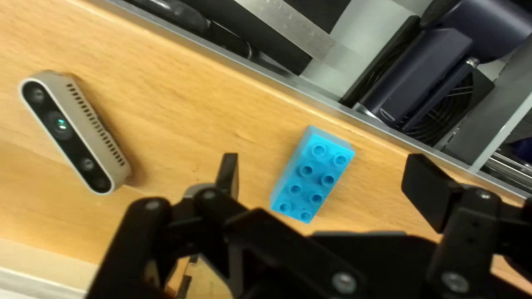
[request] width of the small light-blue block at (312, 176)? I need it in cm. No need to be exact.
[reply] Probably around 4 centimeters.
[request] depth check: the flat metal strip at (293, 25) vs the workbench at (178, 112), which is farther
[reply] My answer is the flat metal strip.
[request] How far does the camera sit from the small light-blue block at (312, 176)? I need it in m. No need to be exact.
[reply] It's 0.23 meters away.
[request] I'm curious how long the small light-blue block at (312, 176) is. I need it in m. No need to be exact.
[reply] I'd put the small light-blue block at (312, 176) at 0.07 meters.
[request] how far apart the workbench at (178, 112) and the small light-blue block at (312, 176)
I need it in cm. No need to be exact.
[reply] Roughly 11 centimeters.
